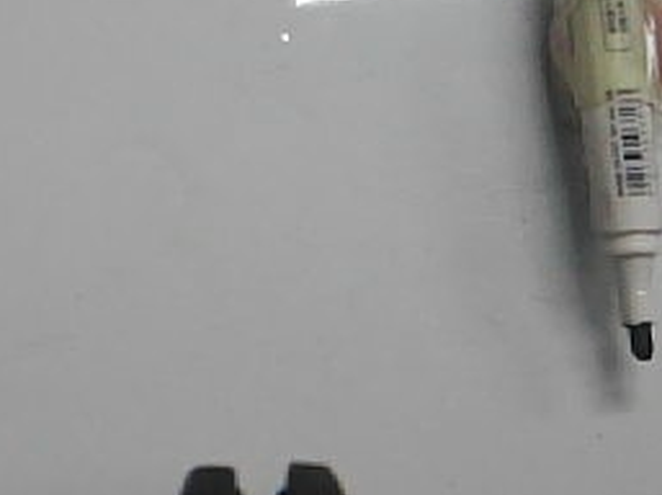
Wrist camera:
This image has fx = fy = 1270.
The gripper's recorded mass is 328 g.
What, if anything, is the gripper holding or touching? The gripper does not appear to be holding or touching anything.
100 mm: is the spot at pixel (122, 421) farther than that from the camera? yes
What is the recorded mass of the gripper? 328 g
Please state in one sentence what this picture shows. The picture shows an uncapped white marker with a black tip at the right side of a plain pale grey surface, with two dark gripper fingertips at the bottom edge.
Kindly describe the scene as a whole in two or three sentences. A smooth, pale grey surface fills most of the view, with a bright reflection near the top. At the right, a white marker bearing a barcode points its black tip downward and casts a soft shadow, and its upper part appears yellowish green. Two dark gripper fingertips are visible at the bottom edge, with a gap between them.
